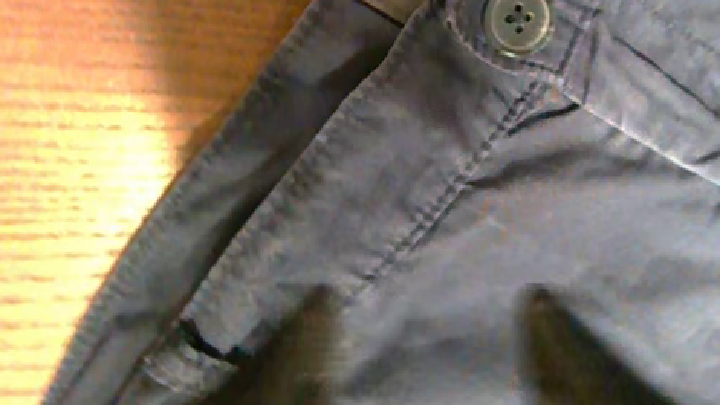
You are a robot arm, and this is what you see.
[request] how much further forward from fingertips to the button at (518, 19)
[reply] Approx. 0.062 m.
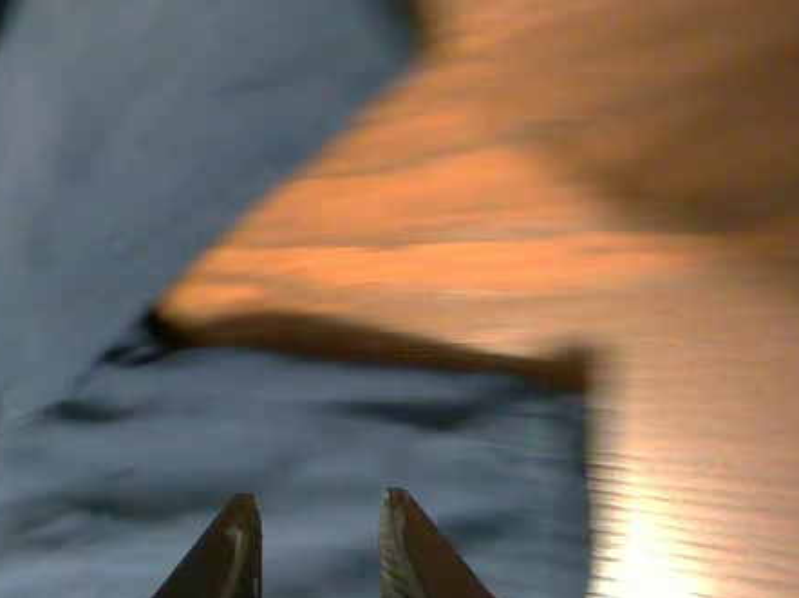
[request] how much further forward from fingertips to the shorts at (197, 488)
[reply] Approx. 0.128 m.
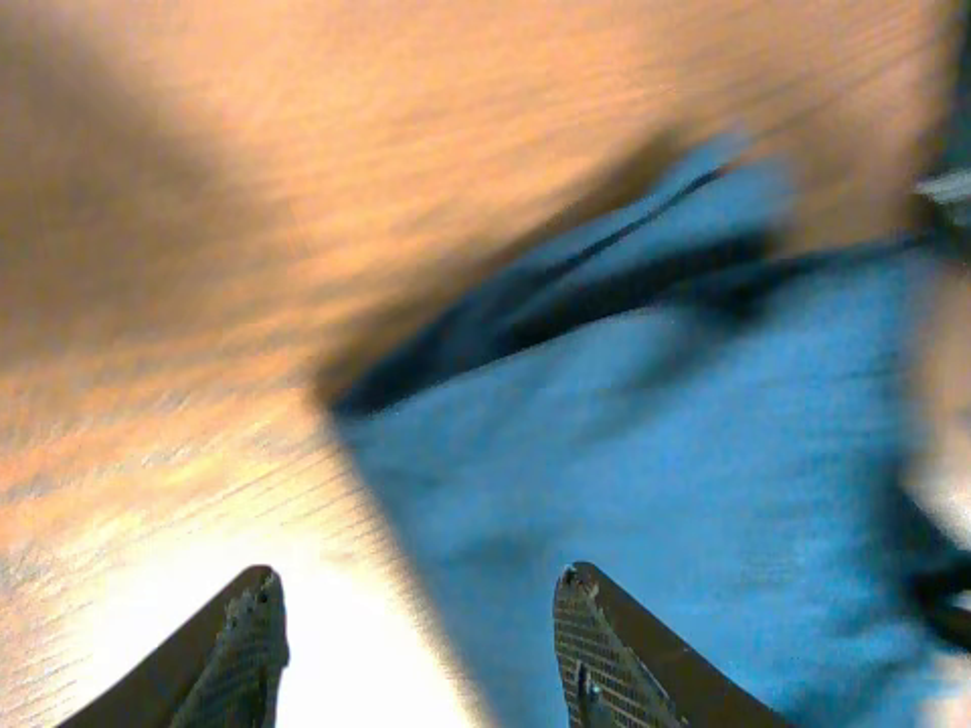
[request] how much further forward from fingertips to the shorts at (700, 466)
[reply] Approx. 0.171 m.
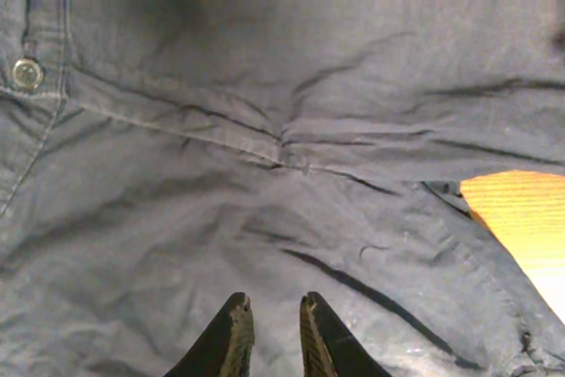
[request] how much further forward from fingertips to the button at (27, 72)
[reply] Approx. 0.145 m.
